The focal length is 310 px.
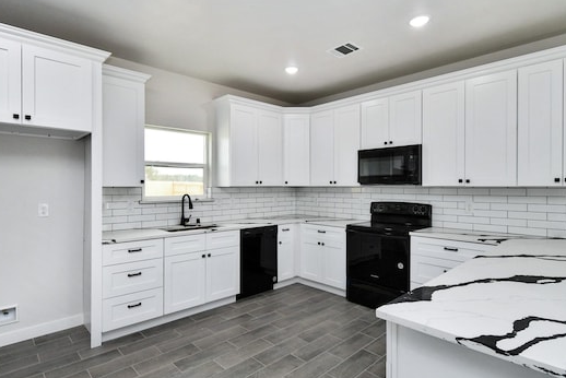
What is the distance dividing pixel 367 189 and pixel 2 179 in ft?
13.1

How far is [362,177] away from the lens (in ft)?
13.2

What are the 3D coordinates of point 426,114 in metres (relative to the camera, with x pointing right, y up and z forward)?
(1.58, 0.82, 3.45)

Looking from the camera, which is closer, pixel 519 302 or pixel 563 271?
pixel 519 302

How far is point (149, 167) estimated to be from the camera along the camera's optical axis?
12.3 feet

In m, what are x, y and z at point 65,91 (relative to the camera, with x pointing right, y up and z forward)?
(-1.80, 0.81, 2.58)

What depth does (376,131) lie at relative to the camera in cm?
389

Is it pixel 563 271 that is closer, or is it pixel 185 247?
pixel 563 271

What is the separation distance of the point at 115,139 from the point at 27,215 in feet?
3.41

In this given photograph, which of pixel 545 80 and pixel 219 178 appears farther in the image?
pixel 219 178

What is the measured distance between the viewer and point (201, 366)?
97.1 inches

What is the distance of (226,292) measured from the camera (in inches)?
146

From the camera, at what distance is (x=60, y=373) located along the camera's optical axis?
93.1 inches

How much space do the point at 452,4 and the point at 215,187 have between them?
10.7ft

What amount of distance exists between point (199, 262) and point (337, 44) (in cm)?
271

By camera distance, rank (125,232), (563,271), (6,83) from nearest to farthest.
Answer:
(563,271), (6,83), (125,232)

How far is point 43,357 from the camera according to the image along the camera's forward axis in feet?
8.45

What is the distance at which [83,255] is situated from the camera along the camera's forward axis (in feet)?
10.5

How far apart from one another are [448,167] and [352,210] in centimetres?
154

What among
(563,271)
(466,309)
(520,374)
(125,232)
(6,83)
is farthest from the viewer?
(125,232)

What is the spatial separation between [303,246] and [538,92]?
10.0 ft

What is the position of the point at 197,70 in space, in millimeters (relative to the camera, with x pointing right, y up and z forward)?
(-1058, 1460, 3840)

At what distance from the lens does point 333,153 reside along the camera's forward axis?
14.3ft
